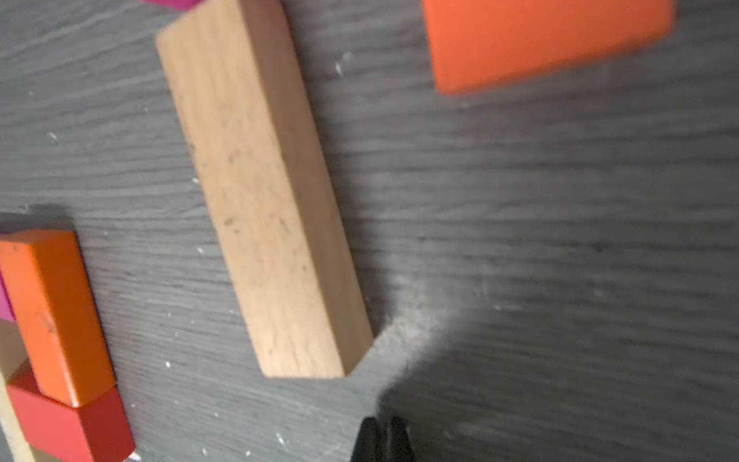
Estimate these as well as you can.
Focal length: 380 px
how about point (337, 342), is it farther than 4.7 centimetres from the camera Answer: Yes
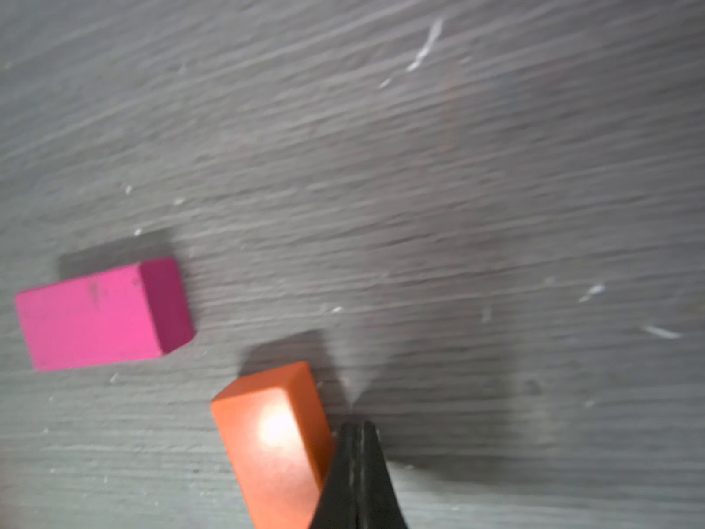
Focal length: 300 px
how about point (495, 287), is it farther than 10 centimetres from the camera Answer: No
